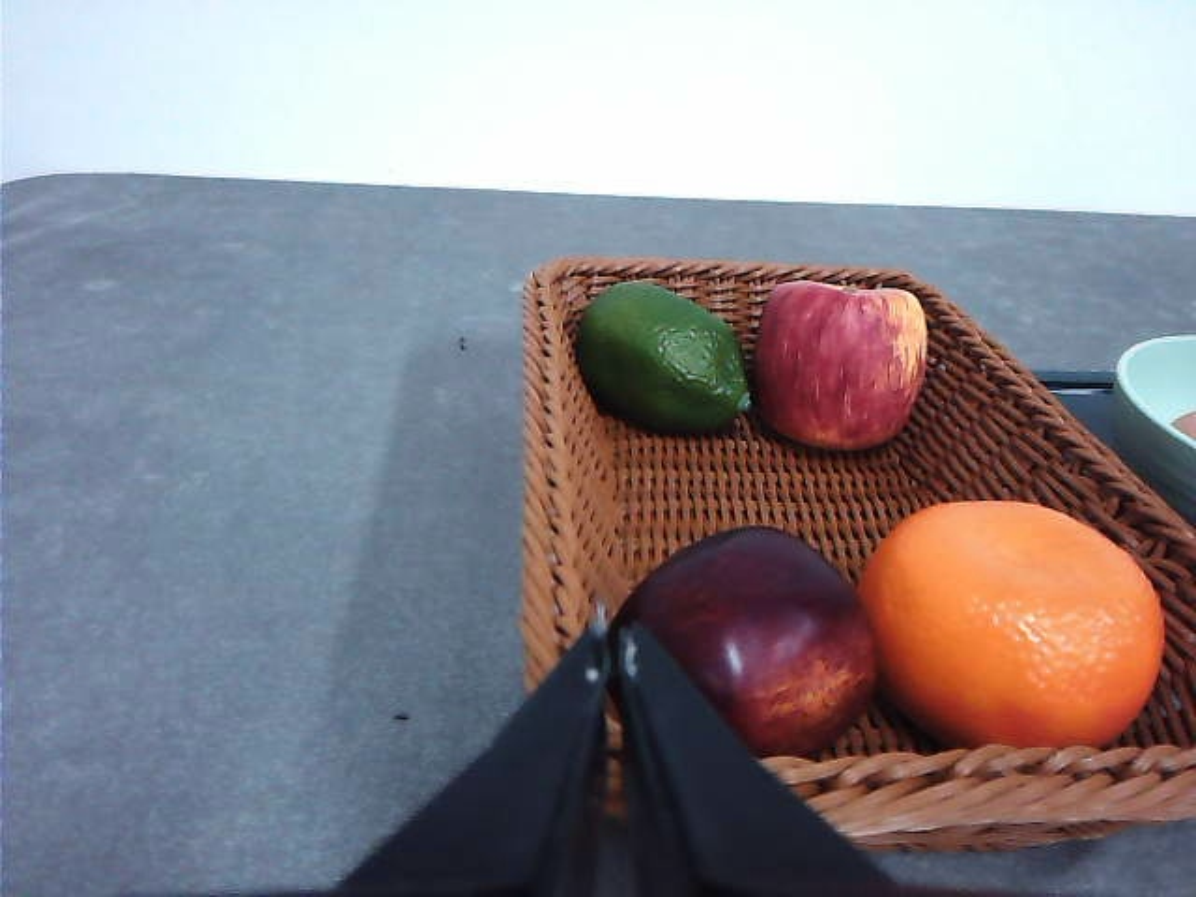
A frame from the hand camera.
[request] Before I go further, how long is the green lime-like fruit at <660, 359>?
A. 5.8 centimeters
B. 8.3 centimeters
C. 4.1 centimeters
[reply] B. 8.3 centimeters
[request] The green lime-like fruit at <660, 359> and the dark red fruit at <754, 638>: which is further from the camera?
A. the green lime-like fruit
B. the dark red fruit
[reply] A. the green lime-like fruit
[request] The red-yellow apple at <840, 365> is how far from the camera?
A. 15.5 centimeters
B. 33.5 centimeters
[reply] B. 33.5 centimeters
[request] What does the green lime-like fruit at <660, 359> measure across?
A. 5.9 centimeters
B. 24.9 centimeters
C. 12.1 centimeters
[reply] A. 5.9 centimeters
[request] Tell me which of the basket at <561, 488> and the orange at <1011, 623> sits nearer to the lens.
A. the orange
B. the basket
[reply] A. the orange
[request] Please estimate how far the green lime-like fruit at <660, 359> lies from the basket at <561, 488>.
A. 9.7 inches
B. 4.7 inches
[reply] B. 4.7 inches
